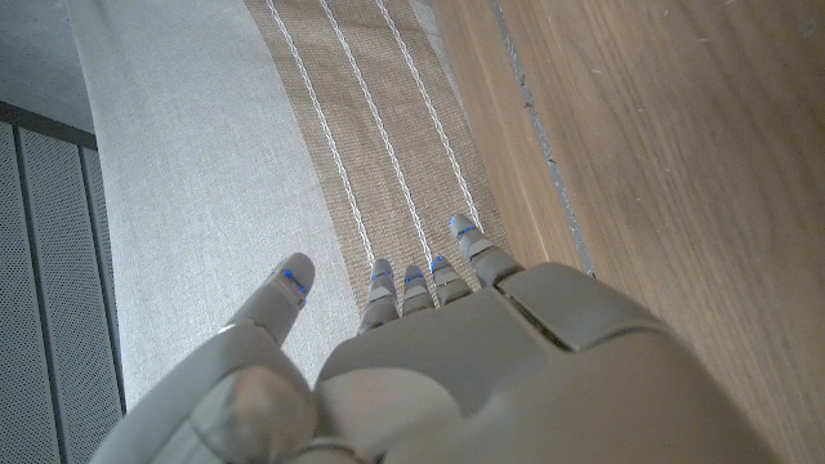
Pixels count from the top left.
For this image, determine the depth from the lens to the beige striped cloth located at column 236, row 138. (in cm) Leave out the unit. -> 62.3
